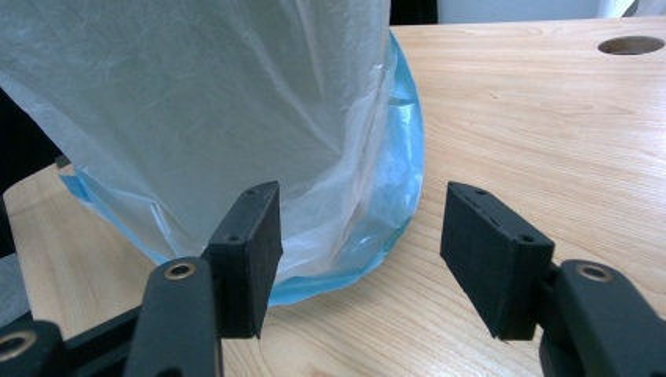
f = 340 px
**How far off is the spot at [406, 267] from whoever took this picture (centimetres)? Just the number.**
19.6

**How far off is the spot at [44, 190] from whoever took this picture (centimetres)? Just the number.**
41.6

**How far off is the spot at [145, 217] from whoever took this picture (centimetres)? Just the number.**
17.6

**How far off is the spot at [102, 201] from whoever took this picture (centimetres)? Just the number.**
17.5

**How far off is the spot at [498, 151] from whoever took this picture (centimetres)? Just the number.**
25.5

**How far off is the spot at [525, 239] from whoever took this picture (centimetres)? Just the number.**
7.2

